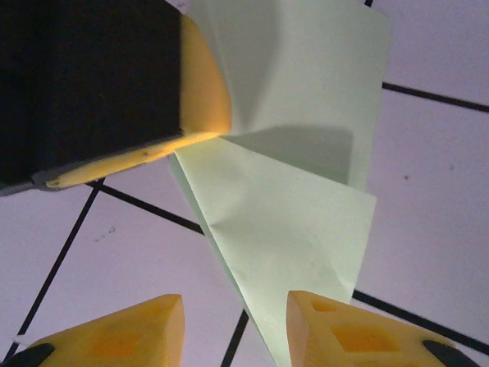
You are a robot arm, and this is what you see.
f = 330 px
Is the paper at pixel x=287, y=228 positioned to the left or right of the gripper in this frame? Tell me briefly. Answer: The paper at pixel x=287, y=228? right.
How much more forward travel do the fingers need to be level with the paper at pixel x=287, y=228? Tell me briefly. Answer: Still 0.056 meters.
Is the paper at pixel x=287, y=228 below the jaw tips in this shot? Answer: No.
